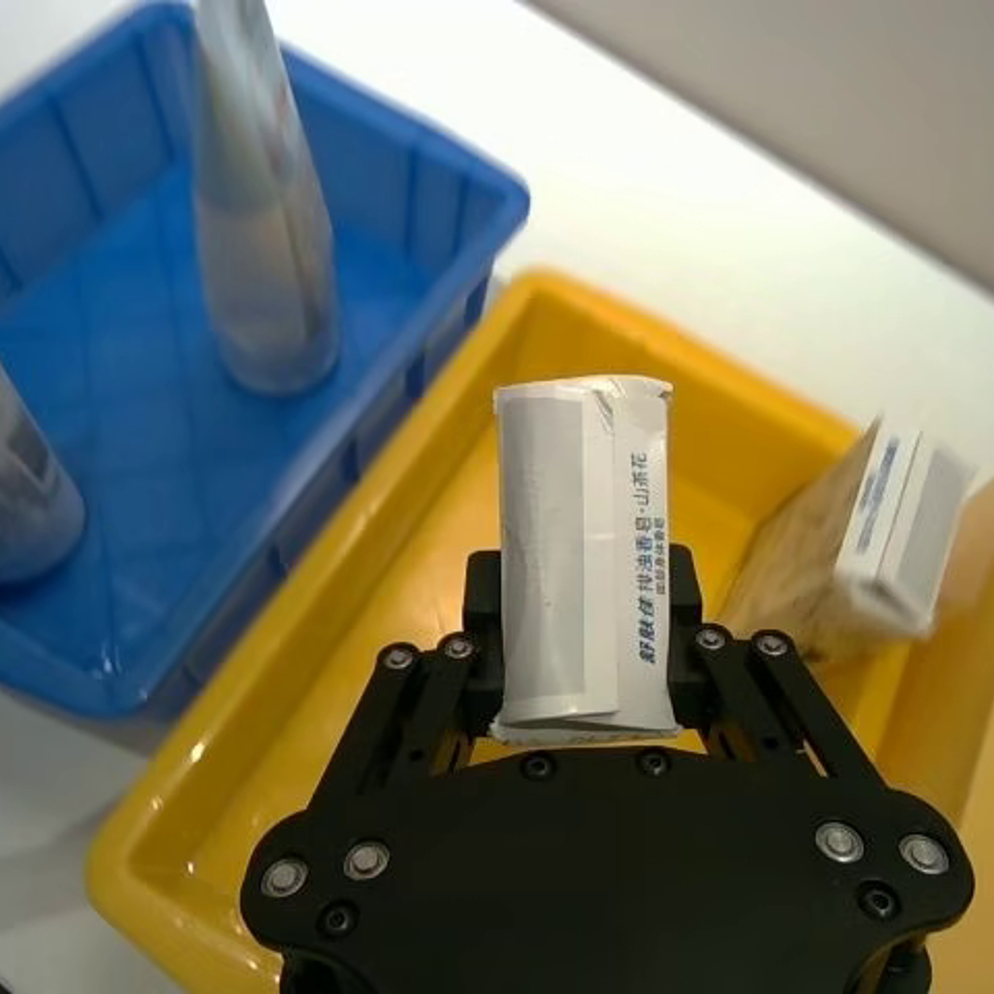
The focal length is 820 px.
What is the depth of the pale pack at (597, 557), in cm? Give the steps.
Real size ≈ 3.2 cm
Opposite edges: (503, 558), (668, 557)
Size in the image = √((668 - 503)² + (558 - 557)²) = 165 px
Distance from the camera = focal length · real size / size in the image = 820 · 3.2 / 165 = 15.9 cm
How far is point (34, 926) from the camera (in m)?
0.25
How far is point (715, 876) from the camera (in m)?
0.10
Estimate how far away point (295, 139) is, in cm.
22.3
